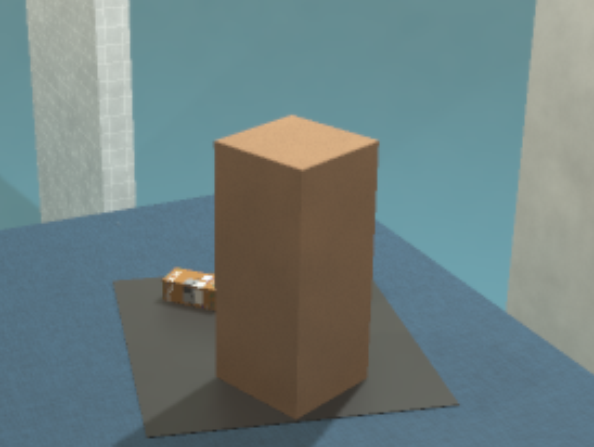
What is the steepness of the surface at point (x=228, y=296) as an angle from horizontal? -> 90 deg
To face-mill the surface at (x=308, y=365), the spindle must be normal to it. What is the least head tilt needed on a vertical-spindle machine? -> 90 deg
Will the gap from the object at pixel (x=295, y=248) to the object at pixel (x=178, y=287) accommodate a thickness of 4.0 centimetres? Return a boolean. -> true
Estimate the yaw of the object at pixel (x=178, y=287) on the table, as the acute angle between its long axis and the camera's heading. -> 70 deg
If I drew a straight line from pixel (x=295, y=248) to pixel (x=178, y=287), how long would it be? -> 25.3 centimetres
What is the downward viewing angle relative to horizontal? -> 24 deg
